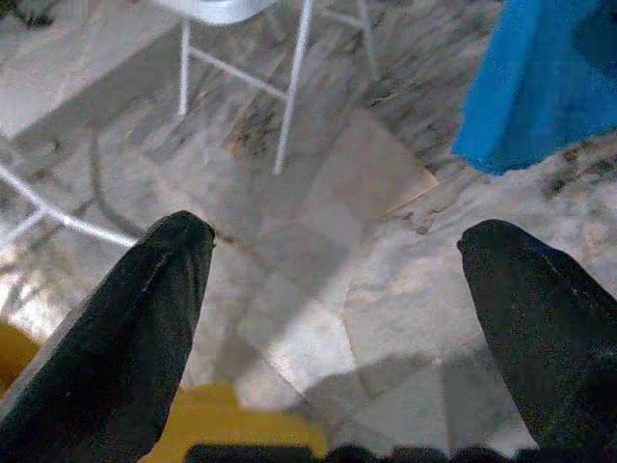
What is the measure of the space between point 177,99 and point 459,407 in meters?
1.055

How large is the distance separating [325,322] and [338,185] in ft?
1.033

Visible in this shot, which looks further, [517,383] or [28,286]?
[28,286]

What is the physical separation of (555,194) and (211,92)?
923 mm

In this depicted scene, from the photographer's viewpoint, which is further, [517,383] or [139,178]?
[139,178]

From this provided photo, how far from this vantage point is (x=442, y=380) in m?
0.665

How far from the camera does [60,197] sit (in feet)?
3.317

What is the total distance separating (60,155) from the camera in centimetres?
110.1

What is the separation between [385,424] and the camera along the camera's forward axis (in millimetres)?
645

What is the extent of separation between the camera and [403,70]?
1060mm

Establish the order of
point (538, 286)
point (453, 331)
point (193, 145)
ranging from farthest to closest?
point (193, 145), point (453, 331), point (538, 286)

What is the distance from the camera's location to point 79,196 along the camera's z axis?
1.002 m

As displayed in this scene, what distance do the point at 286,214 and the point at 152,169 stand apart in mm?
399

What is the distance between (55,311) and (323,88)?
84.5 cm

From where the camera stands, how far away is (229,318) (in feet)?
2.558

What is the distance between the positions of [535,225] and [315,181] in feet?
1.528

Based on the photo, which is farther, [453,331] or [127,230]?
[127,230]

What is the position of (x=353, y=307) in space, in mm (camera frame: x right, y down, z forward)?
(82, 156, 757)

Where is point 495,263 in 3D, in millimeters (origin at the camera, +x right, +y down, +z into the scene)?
(41, 8, 87)

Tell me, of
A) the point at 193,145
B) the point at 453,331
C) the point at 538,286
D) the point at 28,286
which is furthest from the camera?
the point at 193,145

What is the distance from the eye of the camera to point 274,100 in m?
1.077

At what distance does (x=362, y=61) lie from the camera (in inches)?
43.70

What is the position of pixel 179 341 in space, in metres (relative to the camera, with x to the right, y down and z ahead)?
(-0.027, 0.024, 0.080)
